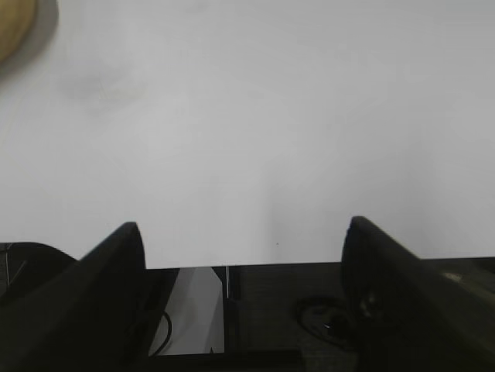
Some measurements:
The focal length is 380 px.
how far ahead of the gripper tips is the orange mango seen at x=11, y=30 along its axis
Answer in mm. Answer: 162 mm.
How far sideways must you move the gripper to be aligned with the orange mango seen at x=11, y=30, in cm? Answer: Left 14.5 cm.
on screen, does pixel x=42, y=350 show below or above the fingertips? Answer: Below.
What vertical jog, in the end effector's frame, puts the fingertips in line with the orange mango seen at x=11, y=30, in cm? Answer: Up 5.5 cm.
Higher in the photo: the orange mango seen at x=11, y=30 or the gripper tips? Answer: The orange mango seen at x=11, y=30.
